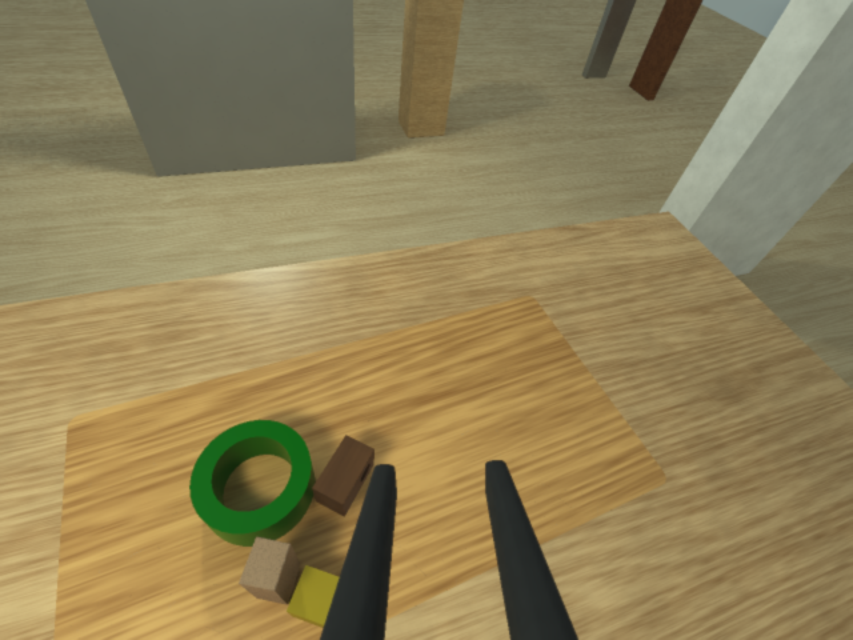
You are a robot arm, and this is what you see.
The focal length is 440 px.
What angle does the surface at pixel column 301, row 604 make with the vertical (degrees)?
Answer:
90 degrees
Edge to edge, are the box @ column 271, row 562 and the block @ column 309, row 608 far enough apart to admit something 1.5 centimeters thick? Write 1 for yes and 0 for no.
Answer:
0
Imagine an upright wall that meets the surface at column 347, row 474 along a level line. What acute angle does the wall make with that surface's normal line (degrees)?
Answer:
0 degrees
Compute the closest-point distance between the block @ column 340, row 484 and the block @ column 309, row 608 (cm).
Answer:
5.9 centimeters
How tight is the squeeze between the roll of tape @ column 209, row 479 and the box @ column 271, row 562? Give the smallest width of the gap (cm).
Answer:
1.4 centimeters
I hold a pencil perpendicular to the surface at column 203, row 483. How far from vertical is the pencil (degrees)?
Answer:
0 degrees
